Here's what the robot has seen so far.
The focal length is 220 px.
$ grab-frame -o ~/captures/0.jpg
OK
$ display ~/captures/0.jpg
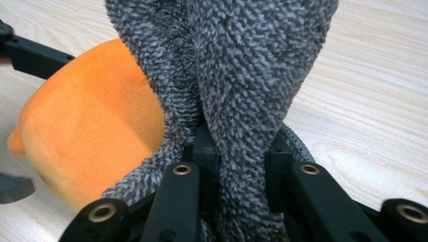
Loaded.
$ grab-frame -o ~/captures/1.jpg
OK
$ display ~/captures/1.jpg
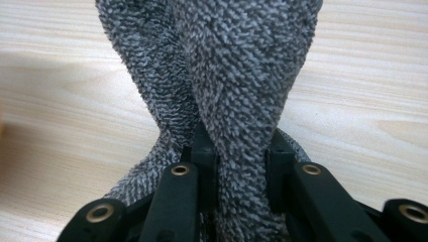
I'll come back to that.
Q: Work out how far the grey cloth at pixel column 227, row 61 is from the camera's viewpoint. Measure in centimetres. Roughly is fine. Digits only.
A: 7
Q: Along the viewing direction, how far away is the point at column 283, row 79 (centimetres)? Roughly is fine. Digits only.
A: 7
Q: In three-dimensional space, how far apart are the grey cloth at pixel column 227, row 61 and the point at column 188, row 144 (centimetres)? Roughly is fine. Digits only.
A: 5
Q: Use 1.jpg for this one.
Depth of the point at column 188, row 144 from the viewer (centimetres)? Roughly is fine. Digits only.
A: 10
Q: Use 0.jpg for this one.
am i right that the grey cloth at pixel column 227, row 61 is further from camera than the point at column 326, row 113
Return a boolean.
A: false
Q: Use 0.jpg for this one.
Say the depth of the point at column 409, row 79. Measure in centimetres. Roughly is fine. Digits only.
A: 22
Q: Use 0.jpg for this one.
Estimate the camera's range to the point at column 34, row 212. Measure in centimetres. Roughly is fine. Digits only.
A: 17
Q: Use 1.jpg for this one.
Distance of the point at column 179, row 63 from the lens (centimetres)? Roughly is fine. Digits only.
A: 9
